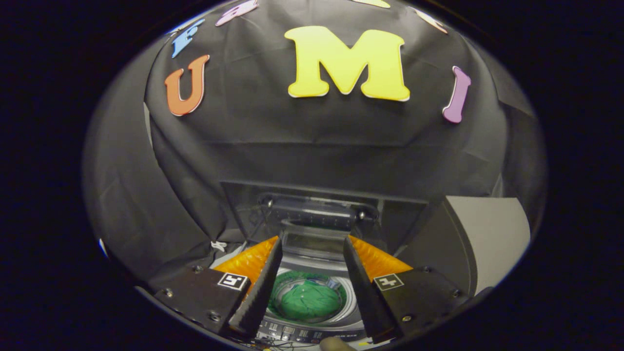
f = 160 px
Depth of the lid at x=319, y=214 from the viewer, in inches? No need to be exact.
9
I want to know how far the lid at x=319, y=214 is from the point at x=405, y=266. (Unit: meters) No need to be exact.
0.17
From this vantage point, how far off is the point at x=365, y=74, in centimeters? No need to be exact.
36
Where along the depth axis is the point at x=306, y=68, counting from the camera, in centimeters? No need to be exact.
37
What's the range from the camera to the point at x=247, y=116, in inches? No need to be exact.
19
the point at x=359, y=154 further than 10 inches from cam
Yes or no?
yes
